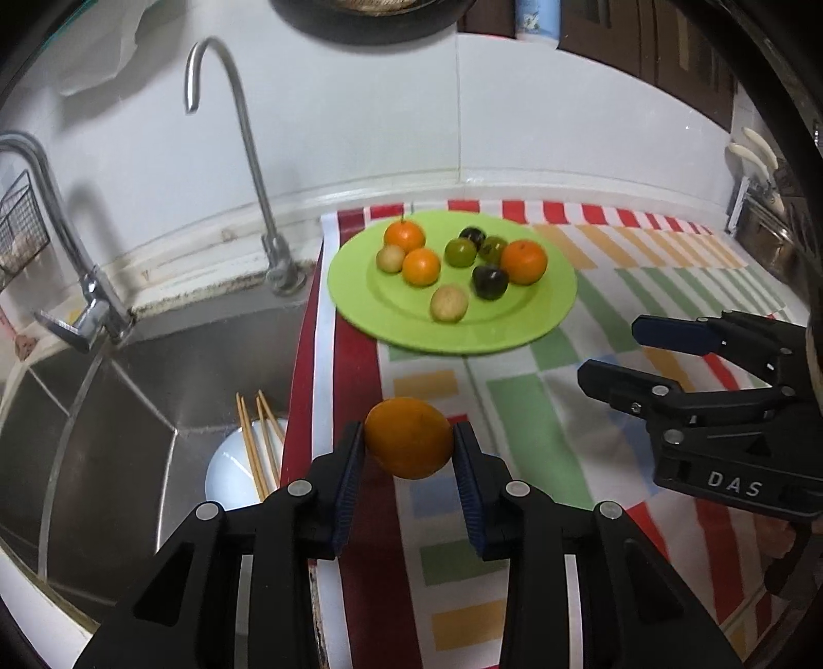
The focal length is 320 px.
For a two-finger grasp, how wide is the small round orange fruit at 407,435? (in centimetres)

Around 2.9cm

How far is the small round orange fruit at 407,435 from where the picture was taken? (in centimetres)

Around 10.9cm

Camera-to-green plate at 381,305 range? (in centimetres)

Around 24.2cm

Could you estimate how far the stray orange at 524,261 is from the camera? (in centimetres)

Around 24.2cm

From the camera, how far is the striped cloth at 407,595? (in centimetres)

Around 11.6cm

